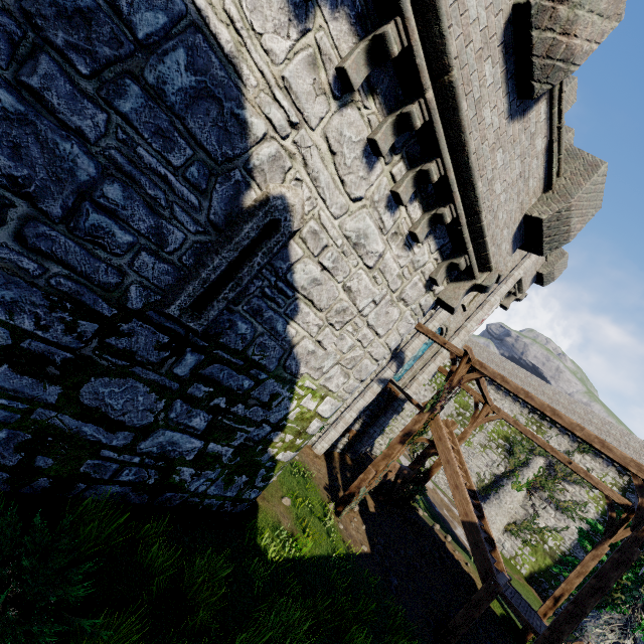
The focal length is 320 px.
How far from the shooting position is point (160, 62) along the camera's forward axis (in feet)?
10.5

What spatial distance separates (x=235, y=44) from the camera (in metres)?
3.46

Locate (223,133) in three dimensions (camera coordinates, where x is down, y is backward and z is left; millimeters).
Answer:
(-2226, -3799, 1157)

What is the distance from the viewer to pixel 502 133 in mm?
5645

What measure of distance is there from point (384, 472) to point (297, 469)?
372cm

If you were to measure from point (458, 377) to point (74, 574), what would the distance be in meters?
11.9

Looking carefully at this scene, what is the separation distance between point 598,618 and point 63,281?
123ft

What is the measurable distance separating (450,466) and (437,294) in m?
7.84

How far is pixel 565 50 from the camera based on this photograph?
15.9ft

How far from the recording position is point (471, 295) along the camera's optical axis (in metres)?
16.8

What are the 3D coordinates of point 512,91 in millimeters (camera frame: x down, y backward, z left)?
(-3790, -5285, -3130)

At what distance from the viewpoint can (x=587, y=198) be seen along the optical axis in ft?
23.8

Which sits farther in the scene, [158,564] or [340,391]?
[340,391]

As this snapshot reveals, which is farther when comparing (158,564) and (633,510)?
(633,510)

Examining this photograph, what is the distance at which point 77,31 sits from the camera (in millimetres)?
2826

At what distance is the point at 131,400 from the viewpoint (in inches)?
190

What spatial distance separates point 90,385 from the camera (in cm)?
438

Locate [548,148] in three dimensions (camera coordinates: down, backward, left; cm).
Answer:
(-356, -661, -466)

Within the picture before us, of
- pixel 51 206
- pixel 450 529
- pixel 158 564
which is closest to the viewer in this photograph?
pixel 51 206

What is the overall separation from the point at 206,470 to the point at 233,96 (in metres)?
6.35

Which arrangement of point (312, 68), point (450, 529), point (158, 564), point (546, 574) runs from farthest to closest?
point (546, 574)
point (450, 529)
point (158, 564)
point (312, 68)

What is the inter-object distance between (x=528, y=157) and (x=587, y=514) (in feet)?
118
